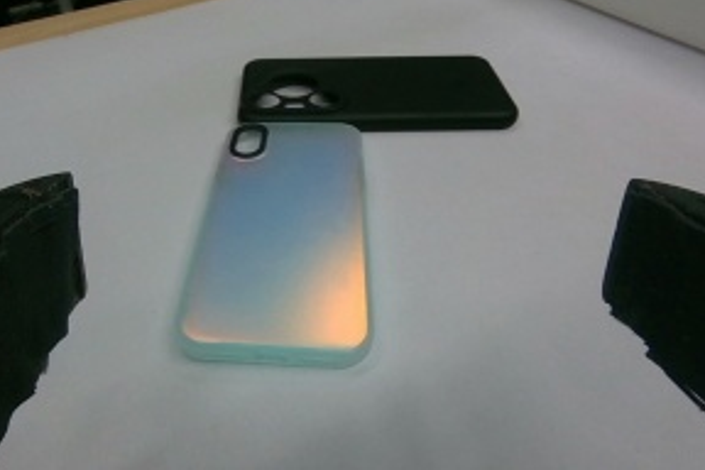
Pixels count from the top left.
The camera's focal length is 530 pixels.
Since the iridescent case at (272, 309) won't move, the phone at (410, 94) must go to the left in the image to meet it.
In distance from the camera, the phone compared with the iridescent case at (272, 309) is farther.
Sliding the iridescent case at (272, 309) over to the phone would move it in the image in this vertical direction: up.
